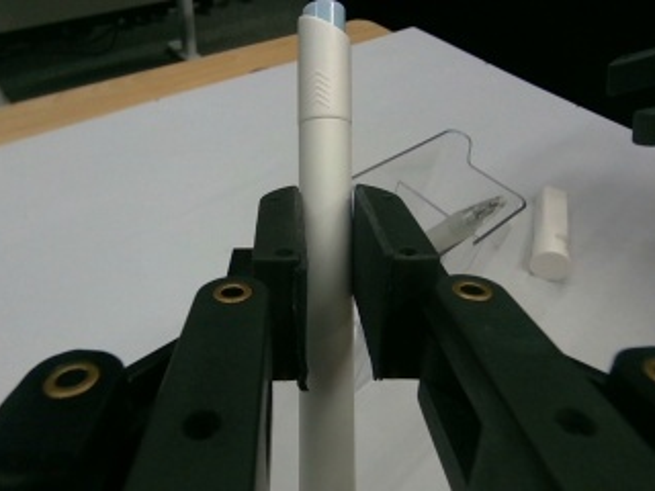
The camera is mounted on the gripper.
Query: What's the depth to pixel (211, 86) (cm)? Format: JSON
Result: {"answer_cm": 47}
Query: In this picture, how far from the camera is pixel (283, 293) (cm)? Format: JSON
Result: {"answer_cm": 8}
Query: Pixel (330, 152) — depth (cm)? Format: JSON
Result: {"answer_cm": 11}
